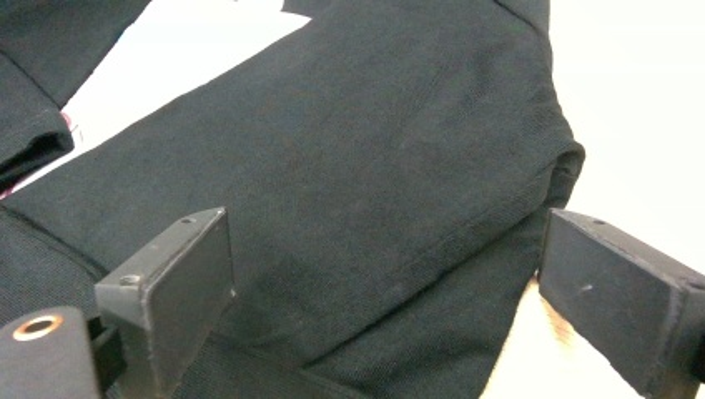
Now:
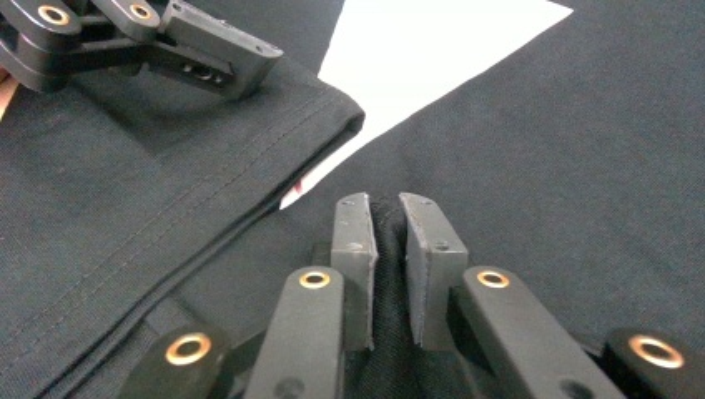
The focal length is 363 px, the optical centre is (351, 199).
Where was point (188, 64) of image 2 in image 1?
moved
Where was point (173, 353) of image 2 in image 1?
on the gripper
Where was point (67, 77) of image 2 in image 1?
moved
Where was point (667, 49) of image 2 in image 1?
out of view
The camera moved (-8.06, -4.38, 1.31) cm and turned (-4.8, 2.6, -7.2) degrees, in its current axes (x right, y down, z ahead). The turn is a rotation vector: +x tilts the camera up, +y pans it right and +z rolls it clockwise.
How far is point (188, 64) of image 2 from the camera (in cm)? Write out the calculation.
In image 1: it moved, so can't triangulate
Depth ≈ 11.4 cm
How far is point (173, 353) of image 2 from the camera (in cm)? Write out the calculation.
In image 1: it moves with the camera, so can't triangulate
Depth ≈ 5.4 cm
